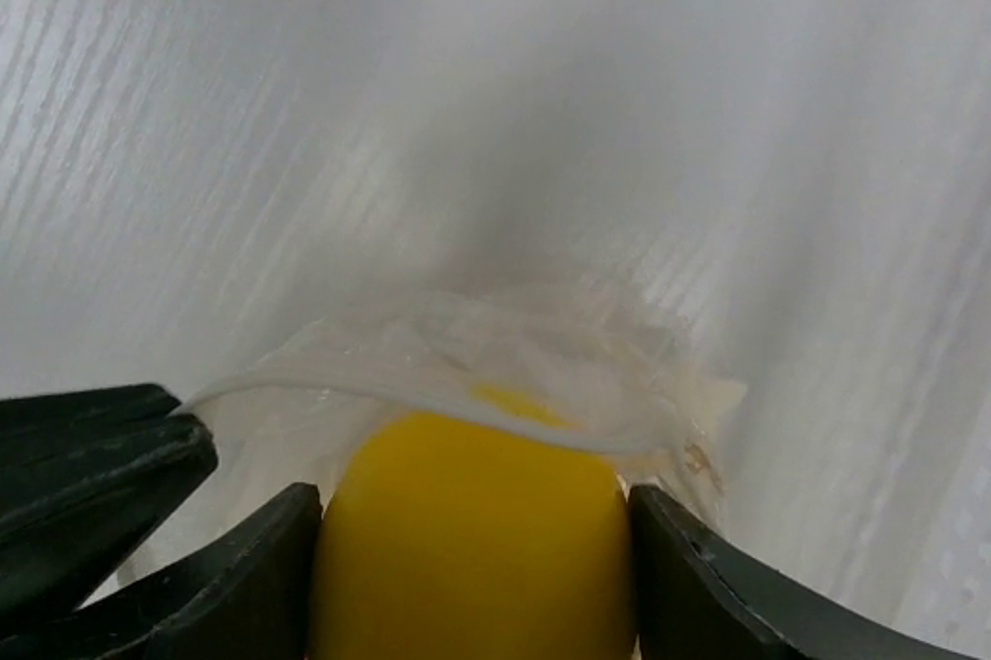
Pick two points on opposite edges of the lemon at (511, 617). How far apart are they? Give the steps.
True span ≈ 5.4 cm
Opposite edges: (315, 568), (633, 648)
Span in pixels = √((633 − 315)² + (648 − 568)²) = 328 px
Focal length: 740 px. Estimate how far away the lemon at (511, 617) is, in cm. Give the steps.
Depth = focal length × true span ÷ span in pixels = 740 × 5.4 ÷ 328 = 12.2 cm
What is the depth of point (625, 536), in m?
0.127
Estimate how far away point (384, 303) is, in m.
0.169
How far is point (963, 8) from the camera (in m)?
0.159
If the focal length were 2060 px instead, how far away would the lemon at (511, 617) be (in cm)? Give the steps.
Depth = focal length × true span ÷ span in pixels = 2060 × 5.4 ÷ 328 = 33.9 cm
